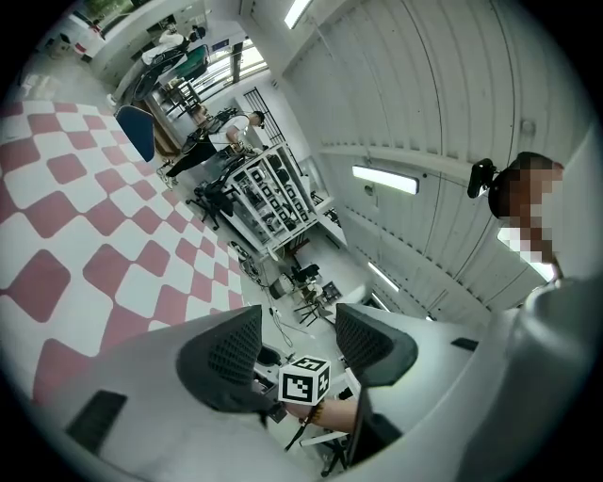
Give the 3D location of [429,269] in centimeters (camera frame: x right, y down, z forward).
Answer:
(255.6, 63.5, 220.9)

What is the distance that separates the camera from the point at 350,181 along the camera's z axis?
3.181 meters

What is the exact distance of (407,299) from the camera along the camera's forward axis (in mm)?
3642

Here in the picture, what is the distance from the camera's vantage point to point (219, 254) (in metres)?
0.500

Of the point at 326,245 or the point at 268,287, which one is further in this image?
the point at 326,245

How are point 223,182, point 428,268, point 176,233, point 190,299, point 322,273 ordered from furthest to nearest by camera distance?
point 322,273 > point 428,268 > point 223,182 > point 176,233 > point 190,299

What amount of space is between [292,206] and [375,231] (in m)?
2.178

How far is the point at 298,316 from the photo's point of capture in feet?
10.893

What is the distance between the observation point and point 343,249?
15.828 feet

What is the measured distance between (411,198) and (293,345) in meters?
3.255

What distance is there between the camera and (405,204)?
2100mm

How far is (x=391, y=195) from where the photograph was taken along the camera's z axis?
2292 mm

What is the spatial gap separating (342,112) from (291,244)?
13.025ft

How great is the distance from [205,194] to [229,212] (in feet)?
1.498

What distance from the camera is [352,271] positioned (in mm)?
4629

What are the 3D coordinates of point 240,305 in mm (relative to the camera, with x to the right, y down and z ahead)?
(-197, 227, 429)

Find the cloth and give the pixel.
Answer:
[86, 236]

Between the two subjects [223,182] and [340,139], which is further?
[340,139]
